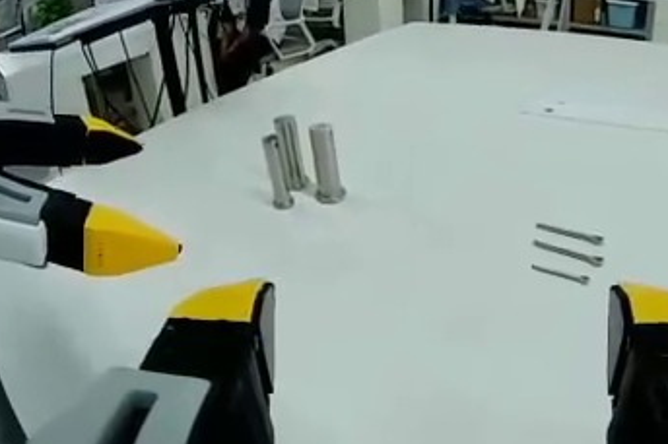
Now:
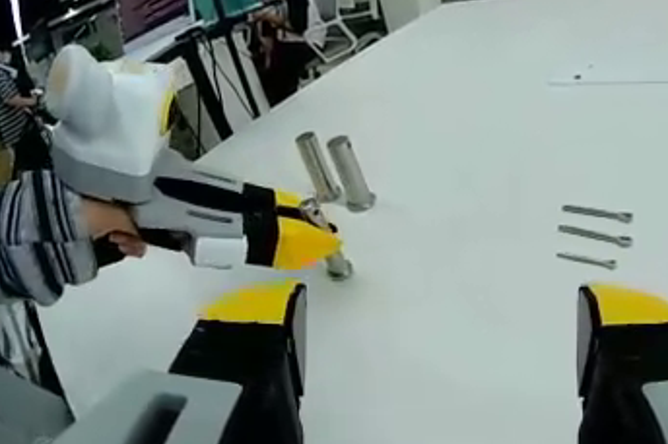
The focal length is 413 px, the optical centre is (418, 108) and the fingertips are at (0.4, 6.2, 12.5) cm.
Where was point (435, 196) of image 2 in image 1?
[408, 199]
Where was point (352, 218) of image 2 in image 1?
[320, 209]
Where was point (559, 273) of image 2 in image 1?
[533, 284]
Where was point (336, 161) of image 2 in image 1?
[313, 149]
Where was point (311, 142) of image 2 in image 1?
[290, 126]
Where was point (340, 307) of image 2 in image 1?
[307, 299]
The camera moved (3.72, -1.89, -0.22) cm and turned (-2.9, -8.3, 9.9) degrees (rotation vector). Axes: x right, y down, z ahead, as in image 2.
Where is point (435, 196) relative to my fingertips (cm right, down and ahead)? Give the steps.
In image 1: (408, 199)
Lens distortion: small
With the camera's turn undone = (408, 199) rotated by (2.9, 8.3, -9.9) degrees = (482, 173)
Shift in x = 482 − 435 = 47 px
Pixels from centre = 482 − 418 = 64 px
Depth = (focal length × move right − pixels from centre × move ahead) / shift = (413 × 3.72 − 64 × (-0.22)) / 47 = (1536.36 − (-14.08)) / 47 = 1550.44 / 47 = 33.0 cm
Right of the camera ≈ 1.4 cm
Down from the camera ≈ 7.2 cm
Offset = (right, down, depth) − fingertips = (1.4, 7.2, 33.0) − (0.4, 6.2, 12.5) = (1.0, 1.0, 20.5) cm
Between the fingers? no
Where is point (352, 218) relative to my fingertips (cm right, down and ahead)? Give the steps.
In image 1: (320, 209)
Lens distortion: small
With the camera's turn undone = (320, 209) rotated by (2.9, 8.3, -9.9) degrees = (398, 195)
Shift in x = 398 − 352 = 46 px
Pixels from centre = 398 − 418 = -20 px
Depth = (focal length × move right − pixels from centre × move ahead) / shift = (413 × 3.72 − (-20) × (-0.22)) / 46 = (1536.36 − 4.4) / 46 = 1531.96 / 46 = 33.3 cm
Right of the camera ≈ -5.6 cm
Down from the camera ≈ 9.2 cm
Offset = (right, down, depth) − fingertips = (-5.6, 9.2, 33.3) − (0.4, 6.2, 12.5) = (-6.0, 3.0, 20.8) cm
Between the fingers? no
